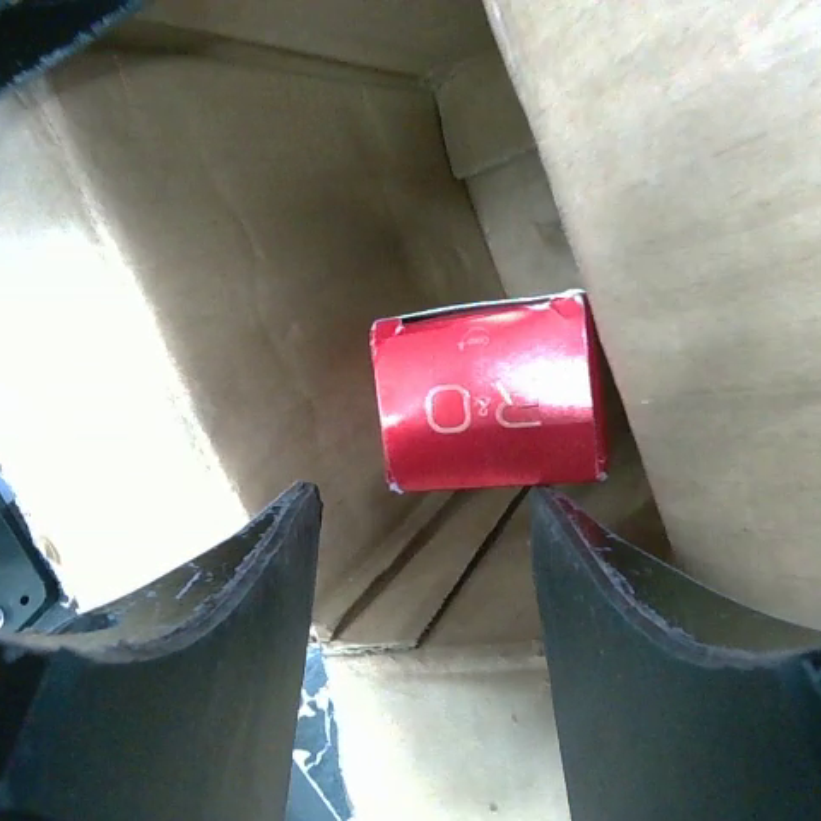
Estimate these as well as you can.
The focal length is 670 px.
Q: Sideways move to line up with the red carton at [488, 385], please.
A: I'd say 13 millimeters to the right.
